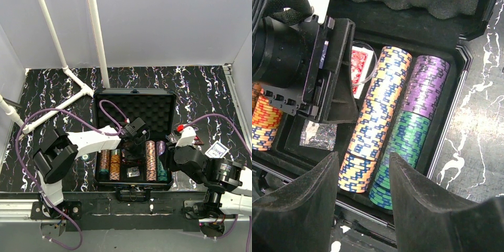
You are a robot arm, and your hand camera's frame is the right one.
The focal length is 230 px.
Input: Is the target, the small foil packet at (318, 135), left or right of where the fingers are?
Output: Left, no doubt.
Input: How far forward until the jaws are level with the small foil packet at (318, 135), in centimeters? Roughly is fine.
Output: Roughly 12 cm.
